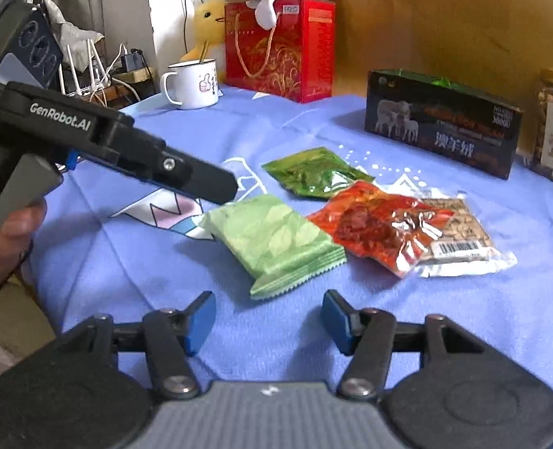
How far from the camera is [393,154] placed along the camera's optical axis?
0.307 meters

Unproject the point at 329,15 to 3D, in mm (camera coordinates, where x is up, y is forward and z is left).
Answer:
(381, 447, -100)

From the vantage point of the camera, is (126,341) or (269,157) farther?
(269,157)

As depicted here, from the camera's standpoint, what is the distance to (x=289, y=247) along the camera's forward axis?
0.170 metres

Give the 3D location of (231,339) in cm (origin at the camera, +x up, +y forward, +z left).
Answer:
(-5.8, 14.3, 2.2)

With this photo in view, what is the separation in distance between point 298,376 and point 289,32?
0.508 metres

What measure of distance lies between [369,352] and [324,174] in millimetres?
201

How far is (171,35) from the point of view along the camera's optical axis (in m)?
0.701

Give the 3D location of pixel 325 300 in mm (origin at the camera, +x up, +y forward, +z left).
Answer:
(-34, 131, -22)

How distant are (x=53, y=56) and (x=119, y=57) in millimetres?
724

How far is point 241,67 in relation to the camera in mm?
547

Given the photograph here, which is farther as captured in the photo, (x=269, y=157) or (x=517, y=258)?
(x=269, y=157)

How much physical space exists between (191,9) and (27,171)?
85.8cm

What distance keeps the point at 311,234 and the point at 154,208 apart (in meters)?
0.140

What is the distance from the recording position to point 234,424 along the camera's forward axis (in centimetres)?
4.6

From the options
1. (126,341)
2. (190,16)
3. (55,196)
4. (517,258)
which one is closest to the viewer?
(126,341)

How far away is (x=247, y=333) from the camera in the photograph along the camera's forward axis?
14.6cm

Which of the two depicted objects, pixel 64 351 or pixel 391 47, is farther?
pixel 391 47

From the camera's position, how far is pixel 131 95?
28.57 inches

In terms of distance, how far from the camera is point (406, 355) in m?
0.122

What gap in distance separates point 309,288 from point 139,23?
0.902m

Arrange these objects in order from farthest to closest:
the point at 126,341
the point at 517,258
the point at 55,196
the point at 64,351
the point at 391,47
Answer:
the point at 391,47
the point at 55,196
the point at 517,258
the point at 126,341
the point at 64,351

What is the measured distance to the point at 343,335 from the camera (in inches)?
3.77
